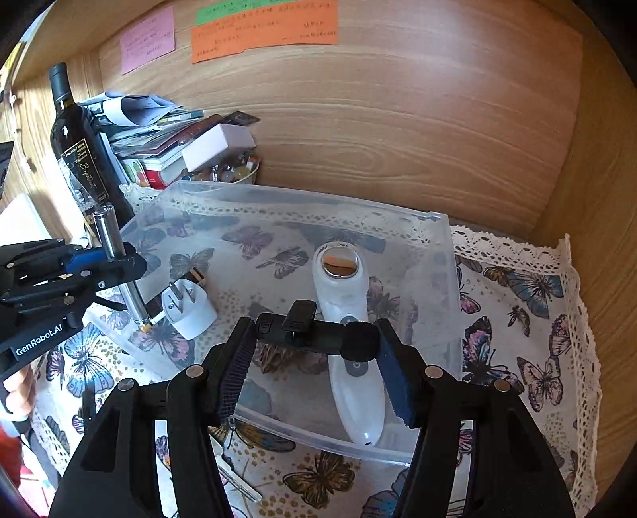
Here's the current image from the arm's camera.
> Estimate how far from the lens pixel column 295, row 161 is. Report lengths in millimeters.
Looks like 313 millimeters.
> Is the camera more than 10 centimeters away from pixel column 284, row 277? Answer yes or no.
Yes
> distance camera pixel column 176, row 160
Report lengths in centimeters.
Pixel column 176, row 160 sits about 26.3 centimeters away.
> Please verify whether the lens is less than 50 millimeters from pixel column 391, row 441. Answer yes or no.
No
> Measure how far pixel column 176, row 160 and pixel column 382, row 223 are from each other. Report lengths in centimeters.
Somewhere around 26.6 centimeters.
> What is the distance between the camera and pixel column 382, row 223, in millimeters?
Depth: 252 millimeters.
